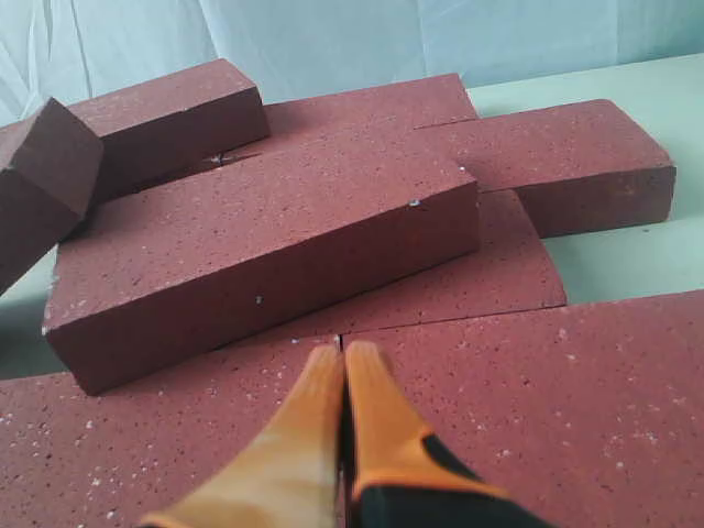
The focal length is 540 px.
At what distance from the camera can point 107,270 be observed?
0.968 feet

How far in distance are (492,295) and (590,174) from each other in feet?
0.47

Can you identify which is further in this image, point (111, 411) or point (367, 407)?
point (111, 411)

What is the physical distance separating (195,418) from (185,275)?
71 millimetres

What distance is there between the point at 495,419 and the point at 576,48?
0.53 metres

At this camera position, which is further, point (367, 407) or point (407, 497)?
point (367, 407)

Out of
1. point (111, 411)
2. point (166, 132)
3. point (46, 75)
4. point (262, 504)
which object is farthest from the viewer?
point (46, 75)

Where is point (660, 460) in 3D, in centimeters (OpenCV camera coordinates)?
(12.0, 8.5, 21.1)

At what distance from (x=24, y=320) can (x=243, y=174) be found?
21.8 centimetres

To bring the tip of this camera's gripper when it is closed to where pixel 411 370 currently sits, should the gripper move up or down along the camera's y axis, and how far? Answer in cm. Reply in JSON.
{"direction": "down", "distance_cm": 3.1}

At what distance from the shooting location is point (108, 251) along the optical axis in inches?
12.24

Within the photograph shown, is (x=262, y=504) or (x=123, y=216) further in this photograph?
(x=123, y=216)

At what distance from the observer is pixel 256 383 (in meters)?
0.28

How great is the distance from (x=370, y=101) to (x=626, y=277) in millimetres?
299

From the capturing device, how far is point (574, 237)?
40.9cm

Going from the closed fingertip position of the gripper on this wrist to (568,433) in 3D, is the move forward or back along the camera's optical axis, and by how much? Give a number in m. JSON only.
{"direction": "forward", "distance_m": 0.106}

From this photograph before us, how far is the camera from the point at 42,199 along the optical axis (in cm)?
30.9

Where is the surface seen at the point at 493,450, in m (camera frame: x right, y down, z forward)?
(0.059, 0.086, 0.225)

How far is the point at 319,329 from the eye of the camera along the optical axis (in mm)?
302

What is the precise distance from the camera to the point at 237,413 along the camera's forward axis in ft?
0.87

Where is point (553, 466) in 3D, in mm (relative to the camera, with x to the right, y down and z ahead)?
(80, 89, 216)

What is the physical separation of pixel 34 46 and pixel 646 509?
2.494ft

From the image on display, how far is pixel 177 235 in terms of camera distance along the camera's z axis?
31.2 cm

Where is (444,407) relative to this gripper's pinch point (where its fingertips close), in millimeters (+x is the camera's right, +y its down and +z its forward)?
(43, 43, 125)

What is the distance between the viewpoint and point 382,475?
0.229ft

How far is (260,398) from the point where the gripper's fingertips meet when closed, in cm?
16.1

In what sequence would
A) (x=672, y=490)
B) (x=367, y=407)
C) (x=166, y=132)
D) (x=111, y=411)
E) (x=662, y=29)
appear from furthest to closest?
1. (x=662, y=29)
2. (x=166, y=132)
3. (x=111, y=411)
4. (x=672, y=490)
5. (x=367, y=407)
